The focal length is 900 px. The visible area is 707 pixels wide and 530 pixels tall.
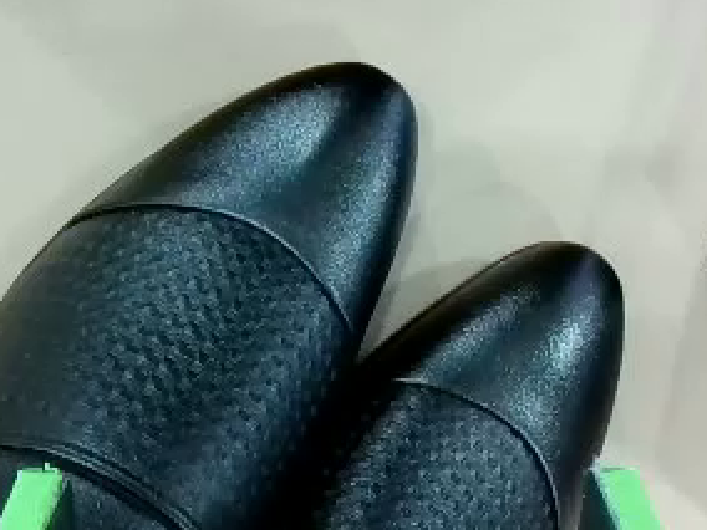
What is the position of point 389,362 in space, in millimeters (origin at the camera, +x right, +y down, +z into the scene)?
(10, 26, 237)

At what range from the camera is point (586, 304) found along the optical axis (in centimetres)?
25.0

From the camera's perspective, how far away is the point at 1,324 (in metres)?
0.213

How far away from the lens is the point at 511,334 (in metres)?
0.241

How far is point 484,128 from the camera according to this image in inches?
11.36

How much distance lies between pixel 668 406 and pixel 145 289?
0.596 ft

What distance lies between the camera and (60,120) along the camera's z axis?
0.851ft

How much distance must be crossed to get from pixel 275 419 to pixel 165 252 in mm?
49

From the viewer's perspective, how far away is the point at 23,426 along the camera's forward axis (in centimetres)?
18.4

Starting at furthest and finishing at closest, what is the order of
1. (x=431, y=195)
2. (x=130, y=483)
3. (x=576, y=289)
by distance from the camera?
(x=431, y=195), (x=576, y=289), (x=130, y=483)

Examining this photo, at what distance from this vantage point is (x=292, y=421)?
210mm

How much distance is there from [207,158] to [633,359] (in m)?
0.156

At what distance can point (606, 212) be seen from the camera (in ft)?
0.967

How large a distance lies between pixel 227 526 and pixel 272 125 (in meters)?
0.106

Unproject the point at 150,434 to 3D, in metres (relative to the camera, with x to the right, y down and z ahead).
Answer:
(-0.043, 0.037, 0.188)

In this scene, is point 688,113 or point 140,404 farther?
point 688,113

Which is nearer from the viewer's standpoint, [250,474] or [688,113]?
[250,474]

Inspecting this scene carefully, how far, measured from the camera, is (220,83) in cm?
27.2

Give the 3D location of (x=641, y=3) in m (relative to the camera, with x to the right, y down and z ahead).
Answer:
(0.106, -0.094, 0.308)

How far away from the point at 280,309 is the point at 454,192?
8.9cm

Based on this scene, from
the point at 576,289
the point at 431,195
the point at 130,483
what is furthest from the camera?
the point at 431,195

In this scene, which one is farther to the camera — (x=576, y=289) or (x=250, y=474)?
(x=576, y=289)

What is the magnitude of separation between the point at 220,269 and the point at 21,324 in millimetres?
51
